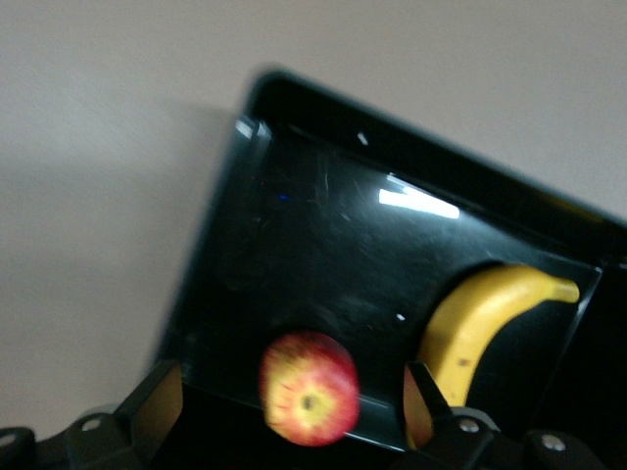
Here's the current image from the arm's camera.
Is less or more of the banana found on the photo's right half than on its left half?
Answer: more
If the camera had to dodge the banana, which way should it dodge, left or right?
Answer: left
